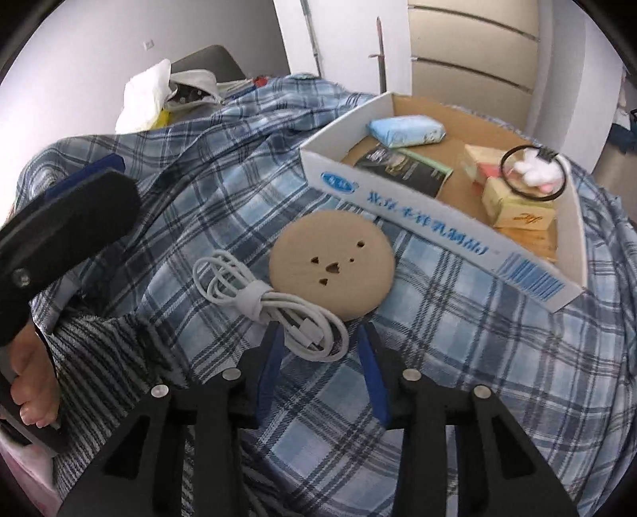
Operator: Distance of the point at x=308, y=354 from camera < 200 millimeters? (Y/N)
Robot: Y
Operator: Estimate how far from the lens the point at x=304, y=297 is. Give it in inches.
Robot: 5.5 inches, roughly.
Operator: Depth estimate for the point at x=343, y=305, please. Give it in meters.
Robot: 0.136 meters, roughly.
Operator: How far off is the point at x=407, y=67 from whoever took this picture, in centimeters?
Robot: It's roughly 101.1 centimeters from the lens.
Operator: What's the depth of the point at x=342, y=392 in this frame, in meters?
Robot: The camera is 0.120 meters from the point at x=342, y=392.
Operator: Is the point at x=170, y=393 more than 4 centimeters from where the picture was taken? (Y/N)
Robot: Y
